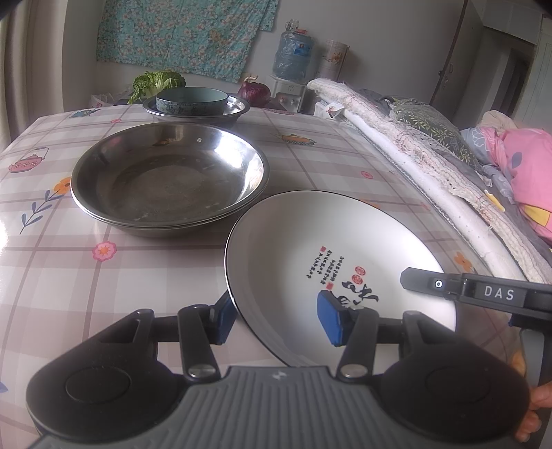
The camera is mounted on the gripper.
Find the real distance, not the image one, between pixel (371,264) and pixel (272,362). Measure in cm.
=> 12.1 centimeters.
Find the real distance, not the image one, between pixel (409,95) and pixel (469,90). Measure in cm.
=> 119.1 centimeters.
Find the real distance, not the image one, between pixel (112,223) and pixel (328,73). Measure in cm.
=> 217.9 centimeters.
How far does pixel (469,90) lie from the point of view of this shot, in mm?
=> 2189 millimeters.
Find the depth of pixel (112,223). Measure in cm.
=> 15.3 centimeters.
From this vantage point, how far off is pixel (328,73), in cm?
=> 179.4 centimeters.
